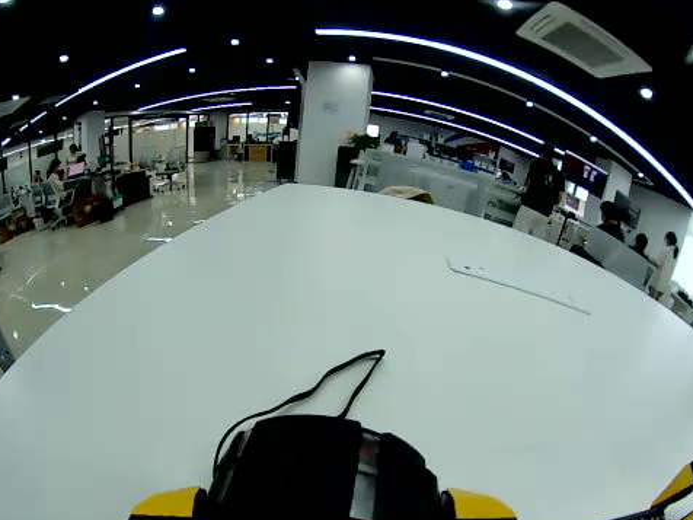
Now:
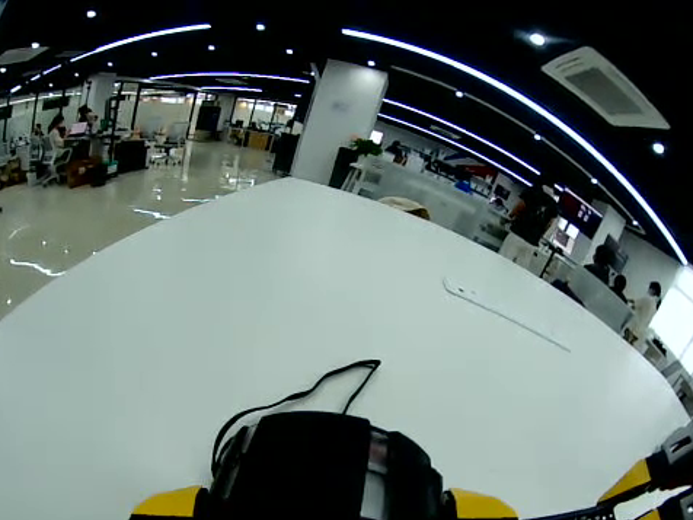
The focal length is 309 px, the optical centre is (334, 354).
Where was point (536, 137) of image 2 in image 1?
[528, 104]
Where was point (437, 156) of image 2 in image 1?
[437, 140]
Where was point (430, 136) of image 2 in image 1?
[425, 121]
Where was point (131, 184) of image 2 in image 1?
[139, 214]
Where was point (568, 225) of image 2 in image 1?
[576, 187]
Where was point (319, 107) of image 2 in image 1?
[310, 110]
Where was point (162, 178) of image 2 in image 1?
[169, 204]
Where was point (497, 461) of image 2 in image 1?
[518, 438]
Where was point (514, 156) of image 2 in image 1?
[512, 127]
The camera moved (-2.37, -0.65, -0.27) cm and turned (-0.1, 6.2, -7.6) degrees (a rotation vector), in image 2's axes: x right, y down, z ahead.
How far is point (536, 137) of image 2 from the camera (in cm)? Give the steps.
Match in image 1: (528, 104)
Lens distortion: too large to triangulate
Estimated depth: about 374.5 cm
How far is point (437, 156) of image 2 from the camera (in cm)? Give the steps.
Match in image 1: (437, 140)
Lens distortion: too large to triangulate
Estimated depth: about 501.7 cm
